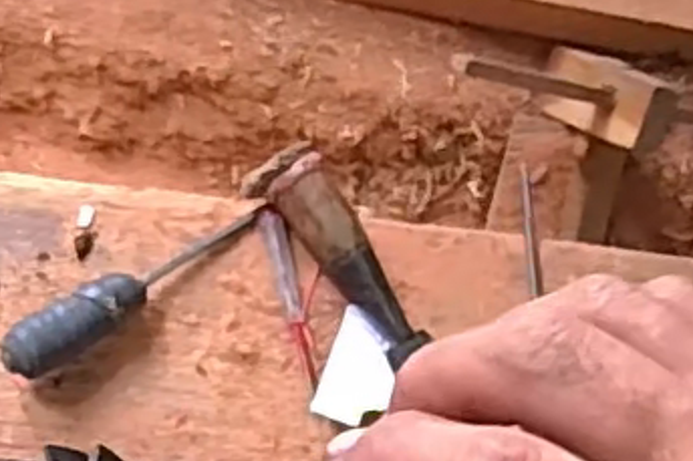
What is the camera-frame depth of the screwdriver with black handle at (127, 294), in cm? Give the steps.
Edges: (2, 365), (266, 206)
Physical span across the line of sight ~ 19.9 cm
Apparent span = sqrt((266 - 2)**2 + (365 - 206)**2) = 308 px
Focal length ~ 1140 px
Distance from the camera = focal length * physical span / apparent span = 1140 * 19.9 / 308 = 73.7 cm
